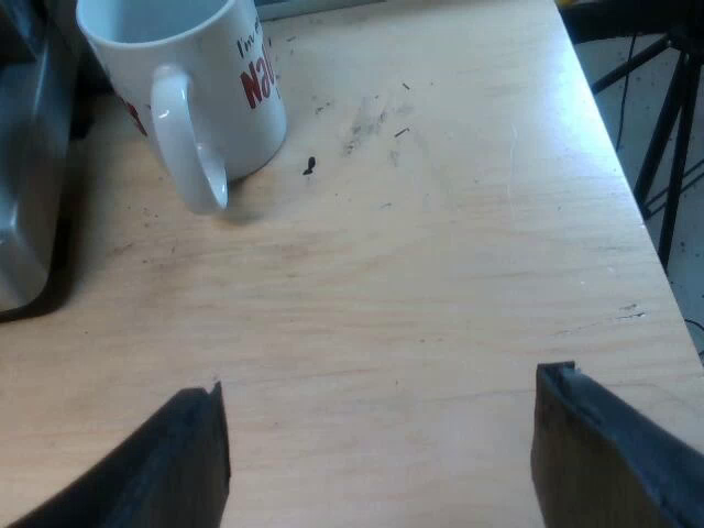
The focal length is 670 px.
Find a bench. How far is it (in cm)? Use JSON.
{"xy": [440, 252], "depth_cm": 33.4}
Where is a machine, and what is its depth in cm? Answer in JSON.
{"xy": [26, 166], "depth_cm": 33.2}
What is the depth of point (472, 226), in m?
0.340
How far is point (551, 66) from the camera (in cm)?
39.3
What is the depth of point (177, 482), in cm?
9.4
